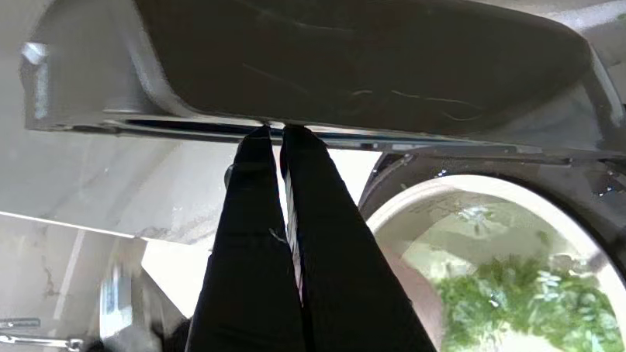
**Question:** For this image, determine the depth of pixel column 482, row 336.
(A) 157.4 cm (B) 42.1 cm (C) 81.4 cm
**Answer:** B

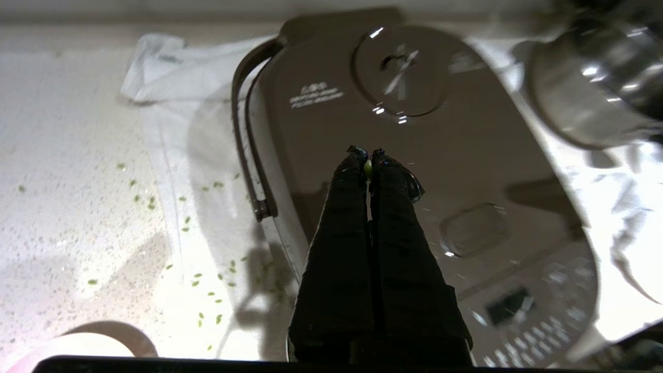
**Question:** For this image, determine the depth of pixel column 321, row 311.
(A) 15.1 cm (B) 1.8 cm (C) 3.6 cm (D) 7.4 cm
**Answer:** D

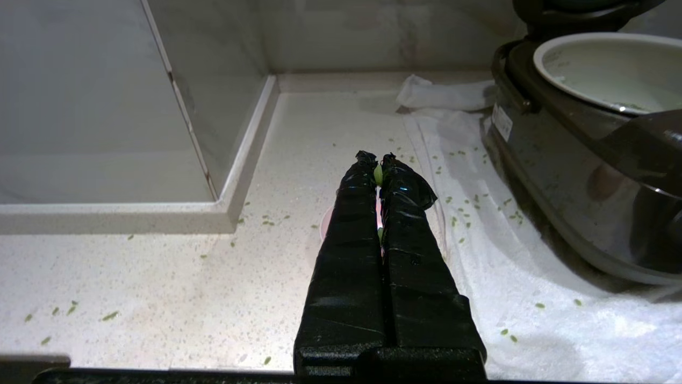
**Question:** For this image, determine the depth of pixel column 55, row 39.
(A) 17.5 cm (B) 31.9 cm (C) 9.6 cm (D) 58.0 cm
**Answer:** B

